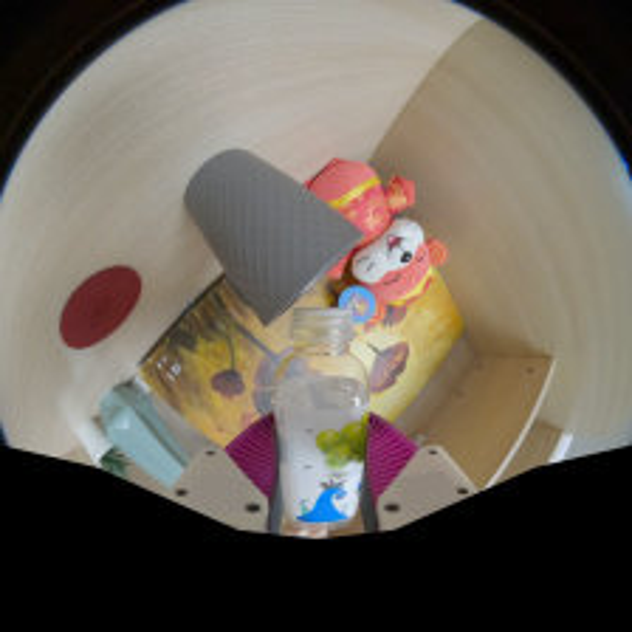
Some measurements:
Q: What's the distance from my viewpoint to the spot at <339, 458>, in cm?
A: around 11.0 centimeters
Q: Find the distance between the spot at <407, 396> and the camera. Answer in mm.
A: around 444 millimeters
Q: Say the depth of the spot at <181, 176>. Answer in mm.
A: around 117 millimeters
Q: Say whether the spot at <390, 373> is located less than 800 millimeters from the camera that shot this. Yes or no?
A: yes
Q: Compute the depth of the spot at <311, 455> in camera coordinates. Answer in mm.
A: around 111 millimeters
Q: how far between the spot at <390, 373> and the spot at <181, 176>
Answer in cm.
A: around 42.0 centimeters
